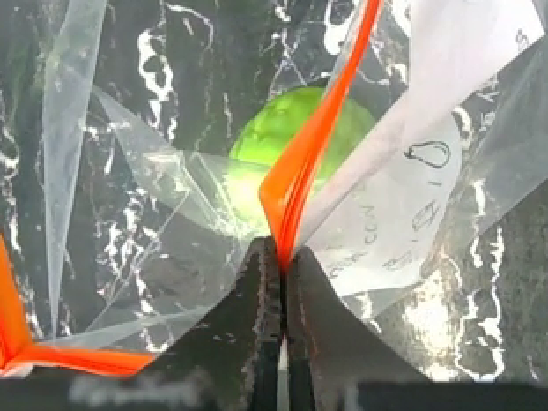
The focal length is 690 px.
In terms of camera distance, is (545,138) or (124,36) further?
(124,36)

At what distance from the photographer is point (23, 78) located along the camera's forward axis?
19.25 inches

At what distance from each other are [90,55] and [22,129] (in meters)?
0.09

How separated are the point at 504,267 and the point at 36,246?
33.6 cm

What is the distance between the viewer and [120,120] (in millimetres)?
440

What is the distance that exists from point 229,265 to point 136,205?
78 mm

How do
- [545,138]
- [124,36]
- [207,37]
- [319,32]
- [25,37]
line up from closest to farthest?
[545,138]
[319,32]
[207,37]
[124,36]
[25,37]

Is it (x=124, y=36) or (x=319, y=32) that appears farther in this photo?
(x=124, y=36)

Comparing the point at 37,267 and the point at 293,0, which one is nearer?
the point at 293,0

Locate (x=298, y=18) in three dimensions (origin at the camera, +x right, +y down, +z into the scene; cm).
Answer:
(1.3, -9.8, 35.6)

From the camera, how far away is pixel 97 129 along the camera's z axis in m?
0.45

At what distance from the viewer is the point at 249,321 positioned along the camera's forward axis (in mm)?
100

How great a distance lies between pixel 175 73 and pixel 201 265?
0.12m

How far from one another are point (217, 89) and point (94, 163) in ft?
0.38

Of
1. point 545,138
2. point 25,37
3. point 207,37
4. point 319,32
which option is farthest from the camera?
point 25,37

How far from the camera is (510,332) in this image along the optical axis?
1.053 ft

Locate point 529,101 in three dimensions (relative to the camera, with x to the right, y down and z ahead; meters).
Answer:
(0.112, -0.046, 0.298)

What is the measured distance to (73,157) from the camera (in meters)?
0.47

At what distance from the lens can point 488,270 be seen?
12.66 inches

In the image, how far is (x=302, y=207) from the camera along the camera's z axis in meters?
0.13

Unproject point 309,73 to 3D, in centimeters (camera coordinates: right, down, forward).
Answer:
(1.9, -6.9, 35.8)

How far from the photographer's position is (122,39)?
42.8 centimetres
